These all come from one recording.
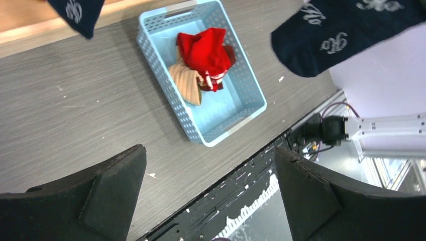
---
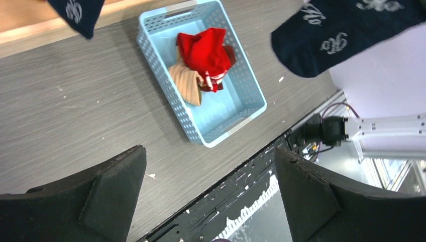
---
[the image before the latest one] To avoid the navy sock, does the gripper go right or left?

left

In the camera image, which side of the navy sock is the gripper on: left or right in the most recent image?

left

